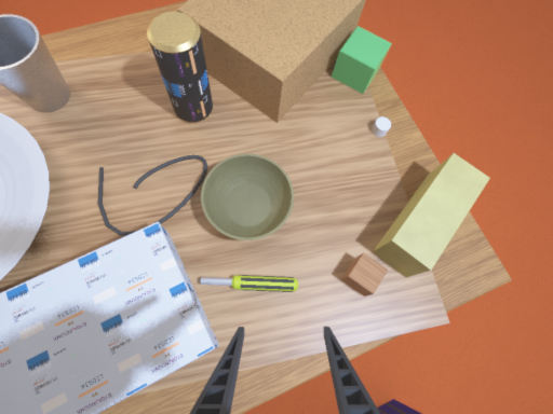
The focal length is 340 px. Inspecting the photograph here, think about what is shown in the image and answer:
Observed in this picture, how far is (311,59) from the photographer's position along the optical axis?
1.399 ft

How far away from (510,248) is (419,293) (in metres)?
1.09

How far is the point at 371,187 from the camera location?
0.45 meters

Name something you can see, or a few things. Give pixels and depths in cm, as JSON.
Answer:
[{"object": "bowl", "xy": [247, 196], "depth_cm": 43.1}, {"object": "box", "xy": [99, 328], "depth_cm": 32.4}, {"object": "can", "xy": [181, 64], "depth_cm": 35.8}, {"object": "block", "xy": [431, 217], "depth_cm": 37.8}, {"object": "screwdriver", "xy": [255, 283], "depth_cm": 38.6}, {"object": "cube", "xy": [364, 275], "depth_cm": 38.0}]

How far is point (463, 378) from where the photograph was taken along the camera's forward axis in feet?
3.63

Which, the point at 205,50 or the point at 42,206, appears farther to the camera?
the point at 205,50

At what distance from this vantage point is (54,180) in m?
0.42

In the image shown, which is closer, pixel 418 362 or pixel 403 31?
pixel 418 362

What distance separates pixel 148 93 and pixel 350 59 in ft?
0.92

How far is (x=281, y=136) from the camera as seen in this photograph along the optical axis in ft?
1.53

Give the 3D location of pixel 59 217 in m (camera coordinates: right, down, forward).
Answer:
(-0.258, 0.012, 0.410)

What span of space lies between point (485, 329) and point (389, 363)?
0.36 meters

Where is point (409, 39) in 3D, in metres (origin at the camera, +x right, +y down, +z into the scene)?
(0.604, -0.761, 1.557)

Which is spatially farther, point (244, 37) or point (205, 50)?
point (205, 50)

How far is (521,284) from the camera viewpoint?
122.1 cm

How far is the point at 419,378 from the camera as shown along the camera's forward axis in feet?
3.60

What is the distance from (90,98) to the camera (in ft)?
1.53

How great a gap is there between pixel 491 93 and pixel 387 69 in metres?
0.47
